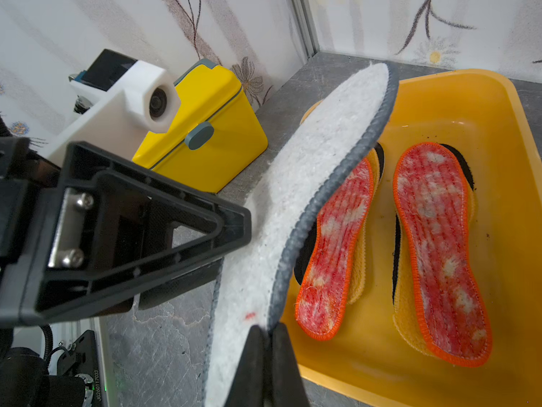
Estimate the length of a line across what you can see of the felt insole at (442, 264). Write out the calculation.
True span ~ 23.1 cm
Edge pixels: (423, 143), (458, 365)
Span in pixels = sqrt((458 - 423)**2 + (365 - 143)**2) = 225 px
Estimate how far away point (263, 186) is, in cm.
14.0
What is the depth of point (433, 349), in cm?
21.0
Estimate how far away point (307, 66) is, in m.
0.600
